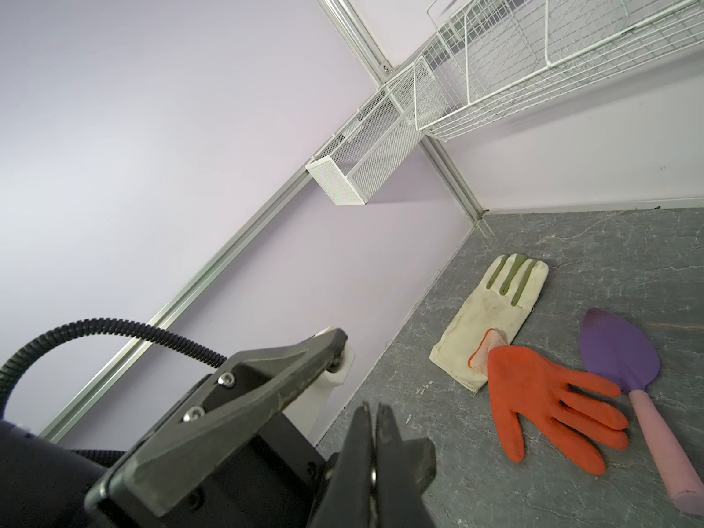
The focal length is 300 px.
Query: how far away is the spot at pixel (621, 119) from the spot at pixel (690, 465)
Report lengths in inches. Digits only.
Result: 16.5
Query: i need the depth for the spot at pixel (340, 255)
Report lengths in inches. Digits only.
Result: 26.6
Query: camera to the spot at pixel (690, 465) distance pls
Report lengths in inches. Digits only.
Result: 9.3
